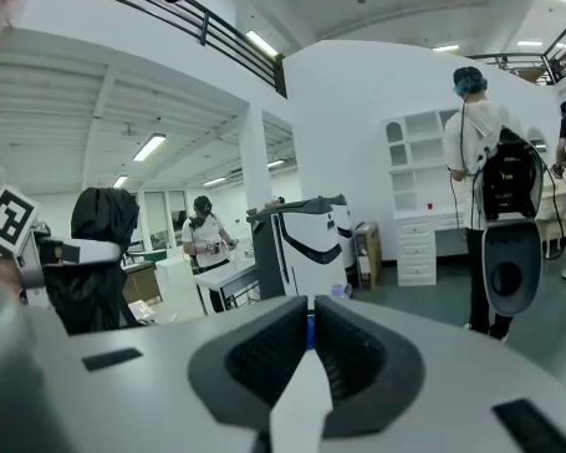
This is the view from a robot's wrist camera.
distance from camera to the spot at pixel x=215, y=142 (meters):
3.25
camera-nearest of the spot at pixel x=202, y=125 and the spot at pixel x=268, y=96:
spot at pixel x=268, y=96
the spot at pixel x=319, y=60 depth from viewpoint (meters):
2.23
